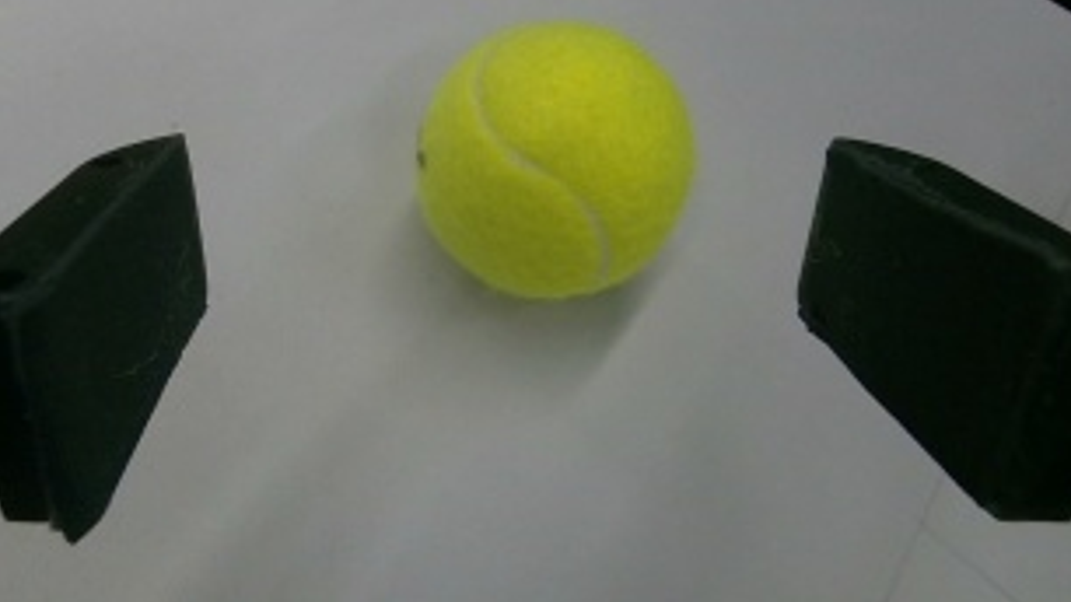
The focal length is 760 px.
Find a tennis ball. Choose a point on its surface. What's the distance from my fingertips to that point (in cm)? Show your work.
Where the fingertips would meet: at (488, 211), depth ~ 10.8 cm
Tennis ball: at (554, 134), depth ~ 15.7 cm
Forward = object depth - fingertip depth = 15.7 - 10.8 = 4.9 cm
Right of the fingertips ~ 1.6 cm
Down from the fingertips ~ -1.8 cm
Total distance = sqrt(forward**2 + right**2 + down**2) = sqrt(4.9**2 + 1.6**2 + (-1.8)**2) = 5.5 cm
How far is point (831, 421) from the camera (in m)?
0.20
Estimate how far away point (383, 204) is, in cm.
21.0
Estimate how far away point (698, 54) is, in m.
0.26
